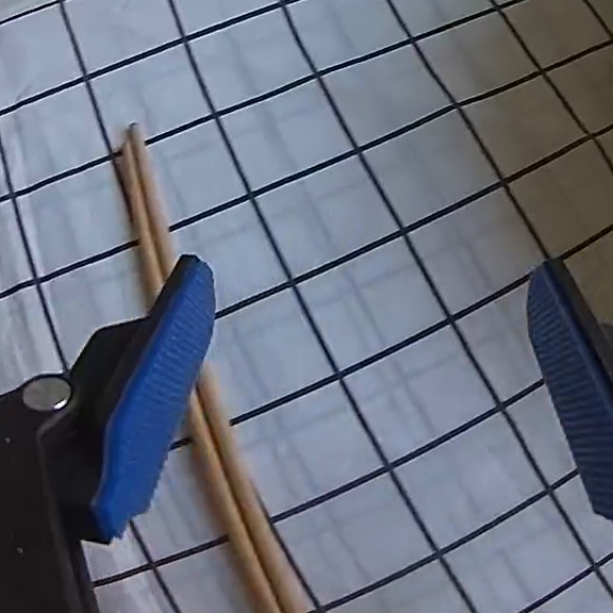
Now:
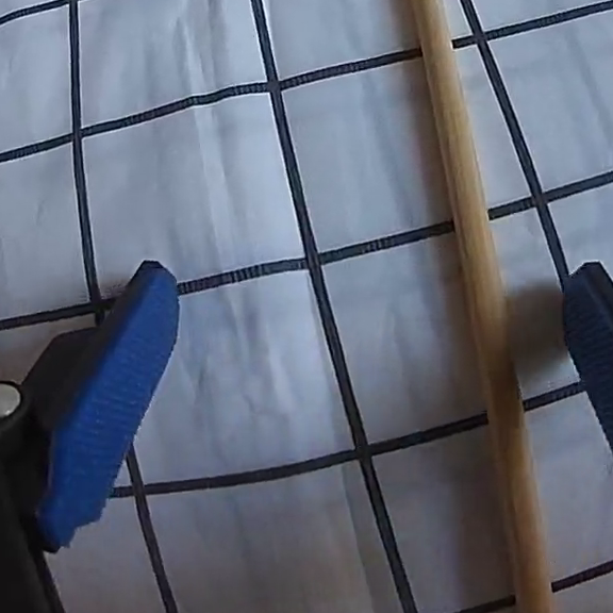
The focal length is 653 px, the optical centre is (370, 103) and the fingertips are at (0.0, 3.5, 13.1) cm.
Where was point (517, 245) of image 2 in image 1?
[254, 436]
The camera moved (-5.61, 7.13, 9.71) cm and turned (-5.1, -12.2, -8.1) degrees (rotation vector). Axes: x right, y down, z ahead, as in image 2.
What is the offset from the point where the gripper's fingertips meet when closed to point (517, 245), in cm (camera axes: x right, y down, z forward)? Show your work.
Match in image 1: (254, 436)
Lens distortion: too large to triangulate
Depth: about 12.6 cm
Right of the camera = (x - centre x) * depth / focal length = (517 - 370) * 12.6 / 653 = 2.8 cm
Down from the camera = (y - centre y) * depth / focal length = (245 - 103) * 12.6 / 653 = 2.7 cm
Offset = (right, down, depth) - fingertips = (2.8, 2.7, 12.6) - (0.0, 3.5, 13.1) = (2.8, -0.8, -0.5) cm
Is that point where the fingertips would close? maybe
